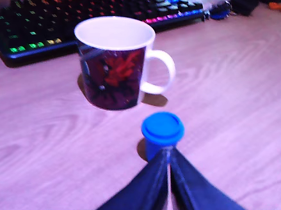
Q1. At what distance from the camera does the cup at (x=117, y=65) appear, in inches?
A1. 11.1 in

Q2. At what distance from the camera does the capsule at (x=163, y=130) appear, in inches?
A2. 9.5 in

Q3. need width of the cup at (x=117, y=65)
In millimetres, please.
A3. 93 mm

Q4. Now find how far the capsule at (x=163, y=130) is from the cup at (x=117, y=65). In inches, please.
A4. 3.3 in

